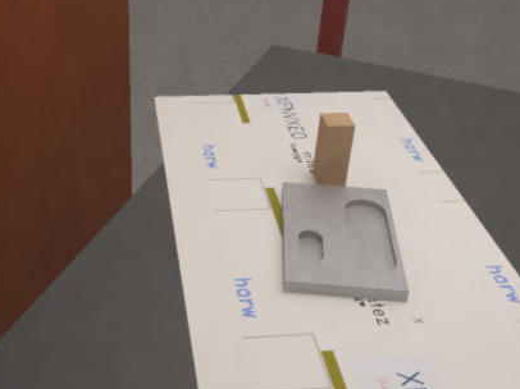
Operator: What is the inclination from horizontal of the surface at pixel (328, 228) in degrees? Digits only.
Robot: 0
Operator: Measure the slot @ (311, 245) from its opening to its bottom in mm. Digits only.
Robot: 9
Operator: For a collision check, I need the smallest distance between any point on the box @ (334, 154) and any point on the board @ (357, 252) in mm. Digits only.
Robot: 14
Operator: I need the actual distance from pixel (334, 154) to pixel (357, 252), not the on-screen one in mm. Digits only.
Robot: 136
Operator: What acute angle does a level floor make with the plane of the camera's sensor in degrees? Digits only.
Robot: 56
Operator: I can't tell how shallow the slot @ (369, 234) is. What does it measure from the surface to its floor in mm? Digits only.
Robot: 8
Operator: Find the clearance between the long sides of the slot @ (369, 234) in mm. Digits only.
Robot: 45
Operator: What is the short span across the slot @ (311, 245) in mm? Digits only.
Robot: 25
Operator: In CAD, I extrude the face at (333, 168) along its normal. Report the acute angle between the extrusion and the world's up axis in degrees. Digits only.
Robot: 90
